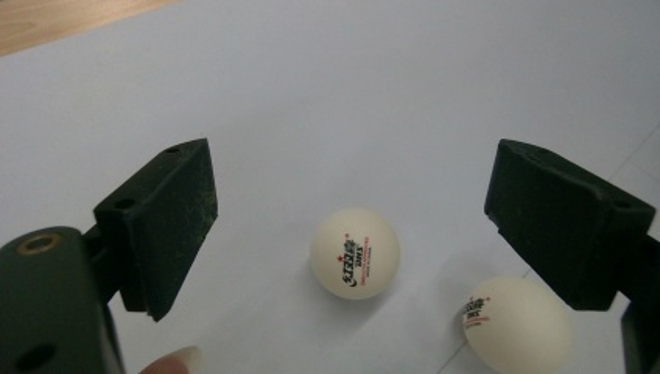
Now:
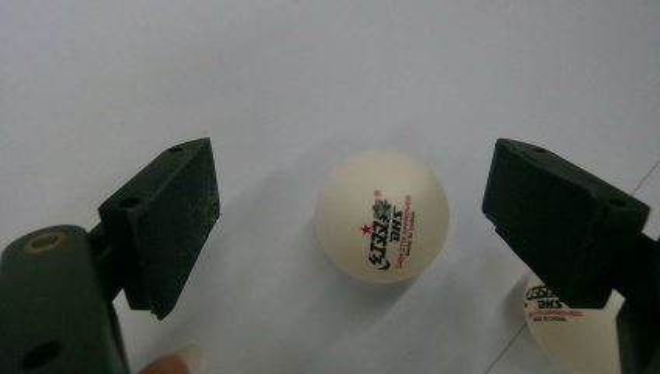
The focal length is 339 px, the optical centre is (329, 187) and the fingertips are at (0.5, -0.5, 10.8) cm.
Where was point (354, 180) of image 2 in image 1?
[334, 226]
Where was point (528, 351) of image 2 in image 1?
[471, 359]
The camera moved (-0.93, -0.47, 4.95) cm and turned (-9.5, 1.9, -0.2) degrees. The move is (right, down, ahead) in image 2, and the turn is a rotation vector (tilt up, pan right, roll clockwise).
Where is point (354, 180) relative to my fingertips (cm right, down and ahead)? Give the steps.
Same point in image 1: (334, 226)
Lens distortion: small
Without the rotation = (334, 226) rotated by (9.5, -1.9, 0.2) degrees = (323, 170)
Parallax in x = 323 - 354 = -31 px
Pixels from centre = 323 - 329 = -6 px
Depth = (focal length * move right - pixels from centre * move ahead) / parallax = (339 * (-0.93) - (-6) * 4.95) / (-31) = (-315.27 - (-29.7)) / (-31) = -285.57 / (-31) = 9.2 cm
Right of the camera = (x - centre x) * depth / focal length = (354 - 329) * 9.2 / 339 = 0.7 cm
Down from the camera = (y - centre y) * depth / focal length = (180 - 187) * 9.2 / 339 = -0.2 cm
From the fingertips = (right, down, depth) - fingertips = (0.7, -0.2, 9.2) - (0.5, -0.5, 10.8) = (0.2, 0.3, -1.6) cm
Would closing now pinch that exact spot? yes
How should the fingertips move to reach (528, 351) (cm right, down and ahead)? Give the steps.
Same point in image 1: (471, 359)
Lens distortion: small
Without the rotation = (471, 359) rotated by (9.5, -1.9, 0.2) degrees = (449, 292)
Parallax in x = 449 - 528 = -79 px
Pixels from centre = 449 - 329 = 120 px
Depth = (focal length * move right - pixels from centre * move ahead) / parallax = (339 * (-0.93) - 120 * 4.95) / (-79) = (-315.27 - 594) / (-79) = -909.27 / (-79) = 11.5 cm
Right of the camera = (x - centre x) * depth / focal length = (528 - 329) * 11.5 / 339 = 6.8 cm
Down from the camera = (y - centre y) * depth / focal length = (351 - 187) * 11.5 / 339 = 5.6 cm
From the fingertips = (right, down, depth) - fingertips = (6.8, 5.6, 11.5) - (0.5, -0.5, 10.8) = (6.3, 6.1, 0.7) cm
Would closing now pinch that exact spot? no
